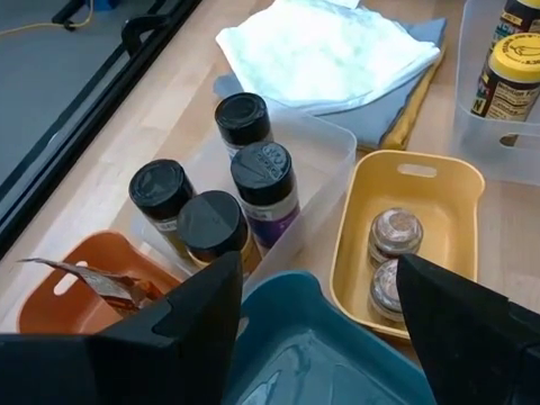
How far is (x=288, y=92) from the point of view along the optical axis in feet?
1.478

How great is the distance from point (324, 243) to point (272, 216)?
85 millimetres

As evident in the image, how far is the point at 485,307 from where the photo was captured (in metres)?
0.069

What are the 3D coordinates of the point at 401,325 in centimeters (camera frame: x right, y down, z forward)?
(9.8, 9.2, 26.8)

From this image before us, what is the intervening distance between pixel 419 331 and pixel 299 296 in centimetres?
17.6

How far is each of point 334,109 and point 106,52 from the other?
218.4 cm

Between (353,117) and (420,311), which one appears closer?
(420,311)

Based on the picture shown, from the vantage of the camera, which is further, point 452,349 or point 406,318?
point 406,318

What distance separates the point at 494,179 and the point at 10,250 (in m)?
0.505

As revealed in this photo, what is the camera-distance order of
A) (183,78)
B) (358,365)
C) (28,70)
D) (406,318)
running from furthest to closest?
(28,70) → (183,78) → (358,365) → (406,318)

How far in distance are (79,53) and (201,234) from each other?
2473 mm

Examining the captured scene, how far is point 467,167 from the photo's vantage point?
297 mm

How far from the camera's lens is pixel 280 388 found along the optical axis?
276 millimetres

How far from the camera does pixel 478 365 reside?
0.219 feet

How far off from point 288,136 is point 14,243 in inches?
12.66

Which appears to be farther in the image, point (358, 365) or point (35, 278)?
point (35, 278)

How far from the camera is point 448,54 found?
461mm

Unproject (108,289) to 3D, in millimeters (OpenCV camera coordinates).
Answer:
(-121, 65, 274)

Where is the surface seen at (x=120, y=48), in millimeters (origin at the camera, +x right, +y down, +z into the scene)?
(-878, -905, 2160)

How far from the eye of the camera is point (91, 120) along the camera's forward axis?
0.474m

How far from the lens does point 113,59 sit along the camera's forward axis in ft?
6.918

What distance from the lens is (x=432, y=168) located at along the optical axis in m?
0.314

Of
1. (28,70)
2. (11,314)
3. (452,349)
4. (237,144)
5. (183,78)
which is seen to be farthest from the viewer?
(28,70)
